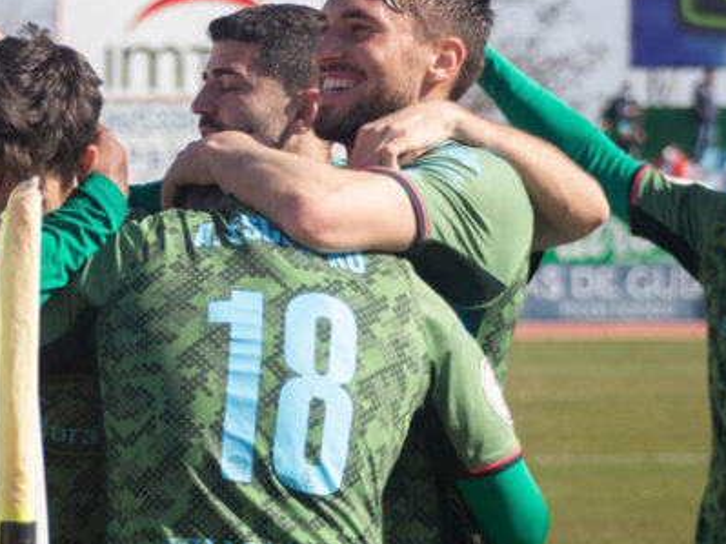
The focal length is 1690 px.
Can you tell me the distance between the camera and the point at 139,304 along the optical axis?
2.69 m

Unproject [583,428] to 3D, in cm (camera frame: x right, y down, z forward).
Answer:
(198, 141, 1531)

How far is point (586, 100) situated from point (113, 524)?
109 feet

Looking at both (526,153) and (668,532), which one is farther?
(668,532)

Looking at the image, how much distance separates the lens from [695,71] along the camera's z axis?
109 ft

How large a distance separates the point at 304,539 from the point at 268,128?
172 centimetres

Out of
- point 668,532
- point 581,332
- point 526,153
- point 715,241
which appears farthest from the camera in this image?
point 581,332

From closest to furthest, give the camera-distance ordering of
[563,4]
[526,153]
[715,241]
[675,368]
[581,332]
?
[526,153]
[715,241]
[675,368]
[581,332]
[563,4]

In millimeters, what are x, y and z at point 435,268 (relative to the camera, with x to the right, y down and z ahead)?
(130, -6, 3027)

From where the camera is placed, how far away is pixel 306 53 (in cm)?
423

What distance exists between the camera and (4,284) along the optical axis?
2.57 metres

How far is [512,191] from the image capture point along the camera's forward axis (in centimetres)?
315

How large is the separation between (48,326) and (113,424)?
0.22m

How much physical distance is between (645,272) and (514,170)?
25009mm

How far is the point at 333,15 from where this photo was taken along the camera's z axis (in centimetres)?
341

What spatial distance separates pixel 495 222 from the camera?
3.07 meters

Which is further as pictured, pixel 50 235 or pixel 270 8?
pixel 270 8

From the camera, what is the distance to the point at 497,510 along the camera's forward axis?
2.98 meters

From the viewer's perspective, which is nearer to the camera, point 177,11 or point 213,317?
point 213,317

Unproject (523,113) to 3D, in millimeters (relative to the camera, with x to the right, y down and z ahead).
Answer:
(452, -448, 4814)

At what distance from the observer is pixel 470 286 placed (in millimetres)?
3075

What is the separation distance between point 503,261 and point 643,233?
2504 mm

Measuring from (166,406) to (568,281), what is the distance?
25.6 metres
